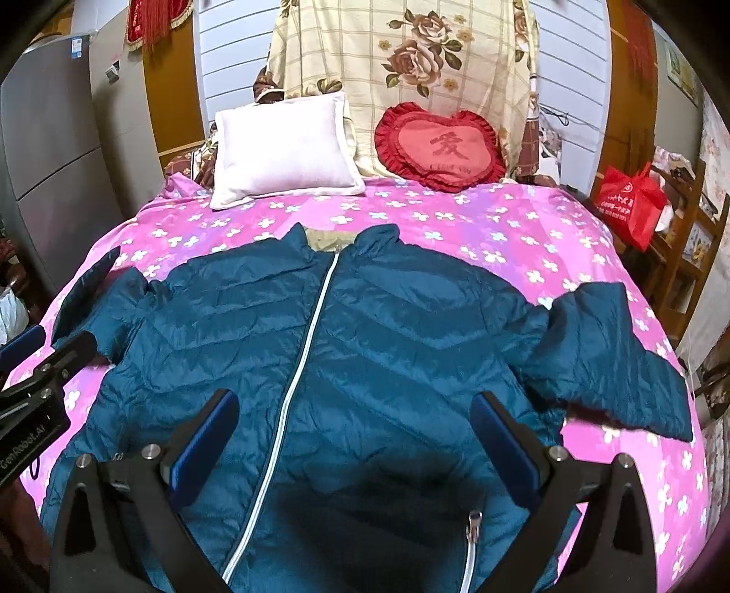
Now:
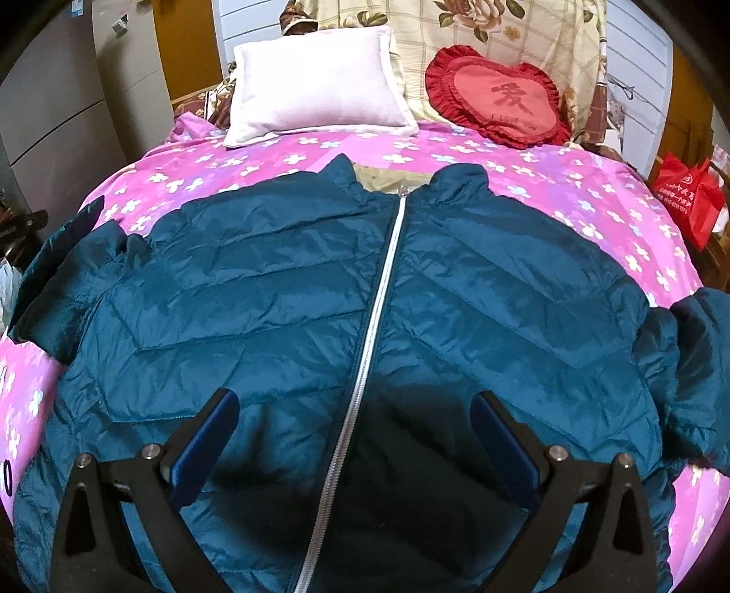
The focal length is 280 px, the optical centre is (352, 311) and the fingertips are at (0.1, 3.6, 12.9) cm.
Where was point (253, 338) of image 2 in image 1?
[245, 341]
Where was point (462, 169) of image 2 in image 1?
[377, 229]
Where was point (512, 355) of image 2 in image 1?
[391, 343]
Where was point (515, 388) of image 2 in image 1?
[391, 360]
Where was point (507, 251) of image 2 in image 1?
[399, 283]
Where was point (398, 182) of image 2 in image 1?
[335, 242]
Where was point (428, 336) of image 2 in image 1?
[340, 335]
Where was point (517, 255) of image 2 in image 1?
[406, 285]
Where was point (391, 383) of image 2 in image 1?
[319, 360]
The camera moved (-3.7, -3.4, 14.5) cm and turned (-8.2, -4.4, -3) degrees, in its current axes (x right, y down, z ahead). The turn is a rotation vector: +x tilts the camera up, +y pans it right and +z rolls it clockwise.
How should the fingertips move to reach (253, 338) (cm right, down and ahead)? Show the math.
Match in image 1: (245, 341)
Lens distortion: small
With the camera's turn undone = (245, 341) rotated by (8.2, 4.4, 3) degrees = (269, 296)
Disparity in y = 296 - 338 = -42 px
Pixels from centre = 296 - 311 = -15 px
Depth = (focal length × move down - pixels from centre × move ahead) / disparity = (280 × (-3.4) - (-15) × 14.5) / (-42) = (-952 - (-217.5)) / (-42) = -734.5 / (-42) = 17.5 cm
Right of the camera ≈ -6.5 cm
Down from the camera ≈ 1.8 cm
From the fingertips = (right, down, depth) - fingertips = (-6.5, 1.8, 17.5) - (0.1, 3.6, 12.9) = (-6.6, -1.8, 4.6) cm
If I closed now, would that point be between the fingertips? no
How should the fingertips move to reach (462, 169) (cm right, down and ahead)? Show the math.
Match in image 1: (377, 229)
Lens distortion: too large to triangulate
Depth ≈ 24.6 cm
Right of the camera ≈ 11.4 cm
Down from the camera ≈ -14.7 cm
From the fingertips = (right, down, depth) - fingertips = (11.4, -14.7, 24.6) - (0.1, 3.6, 12.9) = (11.3, -18.3, 11.7) cm
If I closed now, would that point be between the fingertips? no
